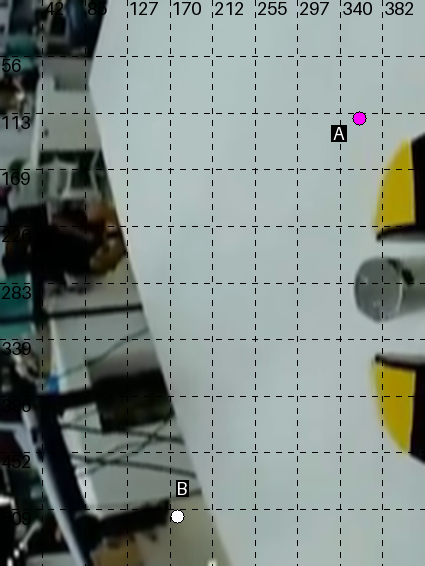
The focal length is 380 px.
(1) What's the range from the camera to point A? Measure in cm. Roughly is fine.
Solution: 18
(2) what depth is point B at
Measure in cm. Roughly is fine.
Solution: 268
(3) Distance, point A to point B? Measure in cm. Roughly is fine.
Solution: 323
